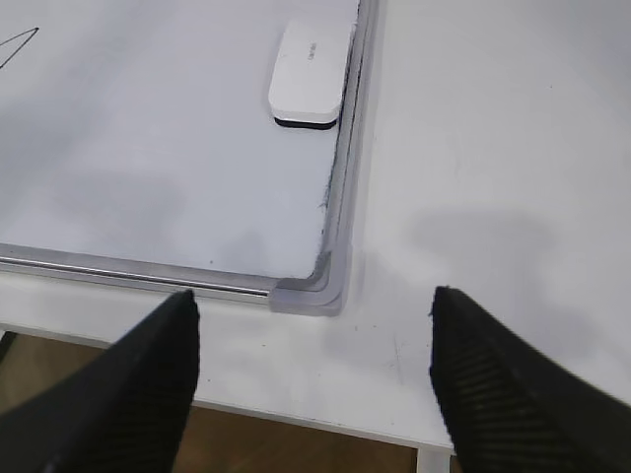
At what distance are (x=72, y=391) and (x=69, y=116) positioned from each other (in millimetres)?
415

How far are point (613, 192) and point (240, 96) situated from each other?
12.69 inches

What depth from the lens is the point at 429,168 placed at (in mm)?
401

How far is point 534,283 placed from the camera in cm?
33.9

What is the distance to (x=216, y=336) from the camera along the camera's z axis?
0.323 m

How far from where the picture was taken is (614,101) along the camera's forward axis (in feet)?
1.447

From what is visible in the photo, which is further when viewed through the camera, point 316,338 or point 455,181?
point 455,181

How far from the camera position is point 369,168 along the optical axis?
0.402m

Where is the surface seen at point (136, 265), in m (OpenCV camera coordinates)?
(-0.126, 0.033, 0.338)

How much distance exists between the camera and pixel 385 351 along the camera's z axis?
31.4 centimetres

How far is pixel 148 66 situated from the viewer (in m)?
0.471

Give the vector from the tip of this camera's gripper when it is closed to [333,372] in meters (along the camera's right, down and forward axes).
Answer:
(0.011, 0.072, 0.186)

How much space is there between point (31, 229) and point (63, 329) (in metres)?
0.085

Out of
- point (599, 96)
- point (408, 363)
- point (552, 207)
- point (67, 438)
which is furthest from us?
point (599, 96)

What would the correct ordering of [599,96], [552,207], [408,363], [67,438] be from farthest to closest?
[599,96] → [552,207] → [408,363] → [67,438]

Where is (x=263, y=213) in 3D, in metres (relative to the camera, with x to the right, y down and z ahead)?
(-0.041, -0.004, 0.365)

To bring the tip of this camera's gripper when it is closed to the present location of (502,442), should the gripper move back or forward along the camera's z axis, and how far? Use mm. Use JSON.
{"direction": "back", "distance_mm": 40}

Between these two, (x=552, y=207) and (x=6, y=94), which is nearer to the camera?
(x=552, y=207)

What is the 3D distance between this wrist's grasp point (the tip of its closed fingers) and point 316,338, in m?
0.206

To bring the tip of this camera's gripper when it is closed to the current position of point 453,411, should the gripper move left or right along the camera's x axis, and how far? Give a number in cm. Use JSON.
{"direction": "right", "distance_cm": 3.0}

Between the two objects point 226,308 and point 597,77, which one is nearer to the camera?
point 226,308

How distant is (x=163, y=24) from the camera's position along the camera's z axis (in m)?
0.512

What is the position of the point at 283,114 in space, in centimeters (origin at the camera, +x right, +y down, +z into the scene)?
(-2.8, -8.6, 40.1)

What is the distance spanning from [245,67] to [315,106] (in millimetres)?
114

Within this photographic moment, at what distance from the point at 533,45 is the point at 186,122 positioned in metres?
0.350

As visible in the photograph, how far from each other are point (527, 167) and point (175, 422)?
36.9 cm

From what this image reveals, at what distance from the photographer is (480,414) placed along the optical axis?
0.299 ft
